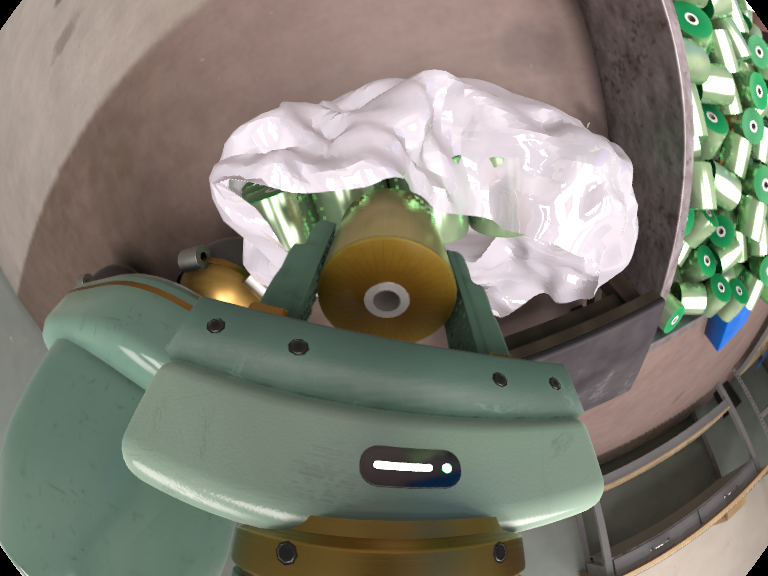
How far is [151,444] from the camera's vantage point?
0.031m

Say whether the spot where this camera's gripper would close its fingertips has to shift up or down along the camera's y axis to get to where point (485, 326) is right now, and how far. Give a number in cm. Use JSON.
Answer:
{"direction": "down", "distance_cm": 3.5}

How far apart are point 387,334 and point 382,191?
76mm

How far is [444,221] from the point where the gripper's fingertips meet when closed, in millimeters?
66

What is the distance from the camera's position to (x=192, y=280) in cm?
26.8

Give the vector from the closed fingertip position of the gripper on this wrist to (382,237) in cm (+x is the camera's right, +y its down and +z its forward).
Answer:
(-0.3, 0.2, -5.1)

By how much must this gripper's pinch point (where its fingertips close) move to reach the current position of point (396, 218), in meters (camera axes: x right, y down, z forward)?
(0.003, -0.009, -0.037)

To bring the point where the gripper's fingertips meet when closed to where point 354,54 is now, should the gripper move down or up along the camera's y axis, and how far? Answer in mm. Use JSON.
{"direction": "up", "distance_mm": 244}

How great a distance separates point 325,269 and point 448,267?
0.049 m

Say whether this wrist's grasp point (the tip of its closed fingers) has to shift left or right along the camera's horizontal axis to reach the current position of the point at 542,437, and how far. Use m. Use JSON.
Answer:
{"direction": "right", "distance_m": 0.035}

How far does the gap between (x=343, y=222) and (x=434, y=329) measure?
0.068 m

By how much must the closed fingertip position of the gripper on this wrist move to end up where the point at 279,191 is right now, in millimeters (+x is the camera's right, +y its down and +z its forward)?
(-81, -53, 41)

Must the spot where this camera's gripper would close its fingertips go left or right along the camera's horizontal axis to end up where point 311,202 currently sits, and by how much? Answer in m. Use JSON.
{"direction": "left", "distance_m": 0.060}

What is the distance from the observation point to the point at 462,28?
211 millimetres

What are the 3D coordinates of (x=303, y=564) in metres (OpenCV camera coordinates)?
(-0.011, 0.037, 0.023)

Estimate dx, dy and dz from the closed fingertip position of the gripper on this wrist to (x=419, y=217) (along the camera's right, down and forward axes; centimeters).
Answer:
(1.4, -1.2, -2.7)

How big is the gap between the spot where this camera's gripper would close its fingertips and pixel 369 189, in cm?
6.2

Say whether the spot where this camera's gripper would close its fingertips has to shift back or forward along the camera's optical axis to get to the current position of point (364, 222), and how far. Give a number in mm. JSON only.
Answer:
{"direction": "back", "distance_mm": 37}

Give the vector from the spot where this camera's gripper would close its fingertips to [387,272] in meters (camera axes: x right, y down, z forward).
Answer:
(-0.001, 0.014, -0.042)

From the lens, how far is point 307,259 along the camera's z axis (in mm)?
107
